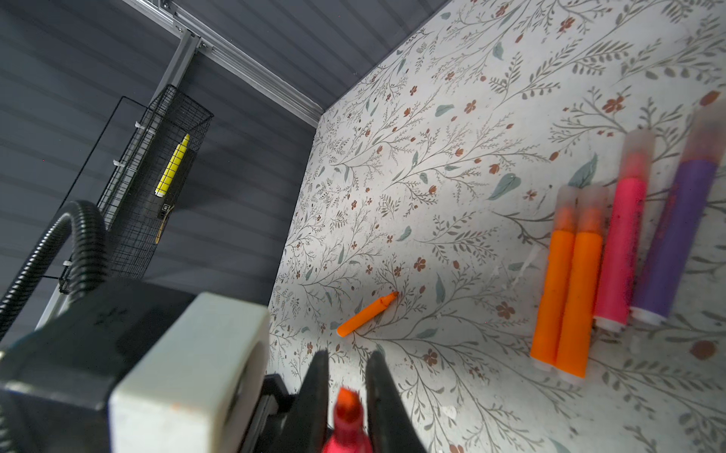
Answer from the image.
Input: Sweeping upward from the bottom border of the picture, would the cap at pixel column 639, row 145 be reached before the pink pen at pixel column 624, row 234?
Output: no
Input: Suppose someone pokes the pink pen at pixel column 624, row 234 so it slides left in the picture; does it go away from the centre or toward the centre of the frame?
Output: toward the centre
